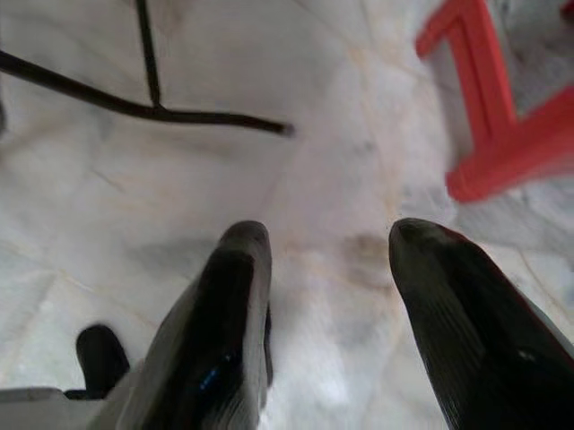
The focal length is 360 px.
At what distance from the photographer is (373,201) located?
67.6 centimetres

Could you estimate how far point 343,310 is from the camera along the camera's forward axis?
0.645 metres

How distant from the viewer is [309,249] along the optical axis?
2.170 ft

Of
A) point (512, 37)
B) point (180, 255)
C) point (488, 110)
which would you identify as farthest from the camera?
point (512, 37)

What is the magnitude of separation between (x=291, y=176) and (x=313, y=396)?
15.27 inches

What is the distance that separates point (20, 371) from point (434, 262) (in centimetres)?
79.5

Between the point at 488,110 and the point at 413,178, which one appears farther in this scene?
the point at 413,178

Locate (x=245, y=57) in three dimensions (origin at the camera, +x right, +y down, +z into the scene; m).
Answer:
(-0.096, -0.338, 0.799)

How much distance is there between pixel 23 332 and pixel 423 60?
2.957 ft

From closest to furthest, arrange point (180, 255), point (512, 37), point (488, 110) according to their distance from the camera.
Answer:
point (488, 110), point (180, 255), point (512, 37)

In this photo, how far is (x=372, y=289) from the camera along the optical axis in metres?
0.650

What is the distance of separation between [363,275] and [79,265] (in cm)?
51.1

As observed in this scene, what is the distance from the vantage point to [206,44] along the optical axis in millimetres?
813

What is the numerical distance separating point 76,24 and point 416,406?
3.418ft

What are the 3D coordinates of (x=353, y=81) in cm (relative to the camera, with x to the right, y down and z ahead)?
(12.9, -25.9, 72.7)

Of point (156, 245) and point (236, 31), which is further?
point (236, 31)

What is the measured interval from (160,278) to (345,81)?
1.698 feet

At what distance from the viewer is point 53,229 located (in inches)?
26.30

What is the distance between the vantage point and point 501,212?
2.234 feet

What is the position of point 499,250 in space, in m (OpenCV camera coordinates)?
(0.385, 0.070, 0.671)

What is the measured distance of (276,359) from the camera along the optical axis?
2.087 feet

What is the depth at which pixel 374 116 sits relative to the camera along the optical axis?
0.705 meters
